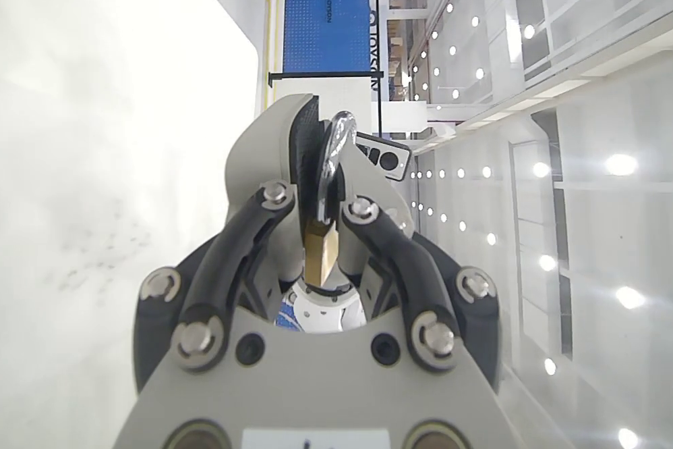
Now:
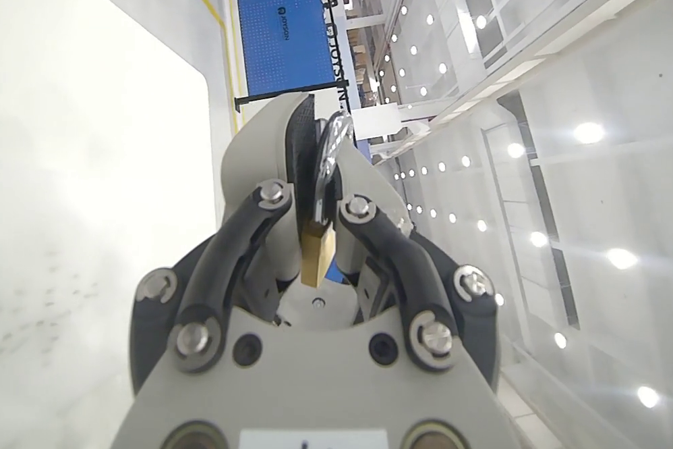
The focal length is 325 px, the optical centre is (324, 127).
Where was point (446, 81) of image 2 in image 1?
[481, 87]
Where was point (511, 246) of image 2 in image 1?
[518, 264]
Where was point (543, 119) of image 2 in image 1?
[575, 143]
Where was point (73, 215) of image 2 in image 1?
[139, 168]
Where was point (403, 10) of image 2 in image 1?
[449, 7]
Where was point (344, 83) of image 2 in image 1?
[378, 74]
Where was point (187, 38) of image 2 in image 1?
[232, 7]
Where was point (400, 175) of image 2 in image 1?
[417, 174]
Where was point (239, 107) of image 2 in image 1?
[271, 82]
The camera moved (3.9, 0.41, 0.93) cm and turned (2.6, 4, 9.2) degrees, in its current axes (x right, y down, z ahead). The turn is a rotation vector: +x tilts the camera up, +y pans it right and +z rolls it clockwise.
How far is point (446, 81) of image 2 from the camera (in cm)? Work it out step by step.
In image 1: (481, 87)
Lens distortion: small
With the camera's turn undone = (481, 87) rotated by (-2.6, -4, -9.2) degrees = (446, 81)
Shift in x = 446 - 446 = 0 px, too small to triangulate
Estimated depth ≈ 681.6 cm
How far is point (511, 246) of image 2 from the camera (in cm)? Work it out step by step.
In image 1: (518, 264)
Lens distortion: small
With the camera's turn undone = (518, 264) rotated by (-2.6, -4, -9.2) degrees = (511, 245)
Shift in y = 245 - 246 = -1 px, too small to triangulate
Estimated depth ≈ 605.6 cm
